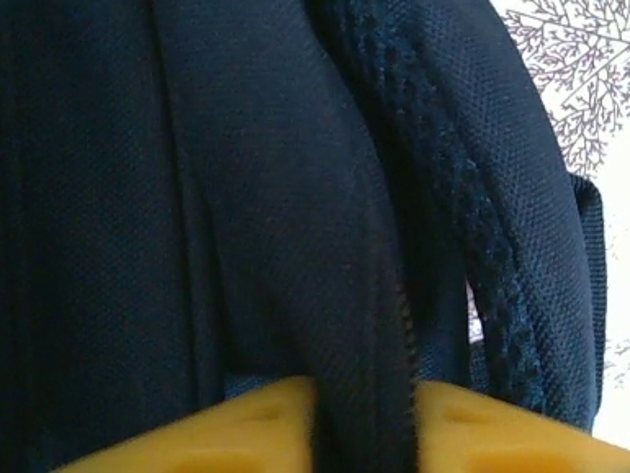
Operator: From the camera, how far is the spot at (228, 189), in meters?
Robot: about 0.095 meters
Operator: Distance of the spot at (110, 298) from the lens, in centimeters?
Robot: about 11.5 centimeters
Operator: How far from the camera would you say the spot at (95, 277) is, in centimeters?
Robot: about 11.6 centimeters
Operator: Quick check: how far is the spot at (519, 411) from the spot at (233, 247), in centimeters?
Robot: about 4.8 centimeters
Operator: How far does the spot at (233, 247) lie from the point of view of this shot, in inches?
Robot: about 4.0 inches
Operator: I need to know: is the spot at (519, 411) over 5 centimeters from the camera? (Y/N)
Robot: Y
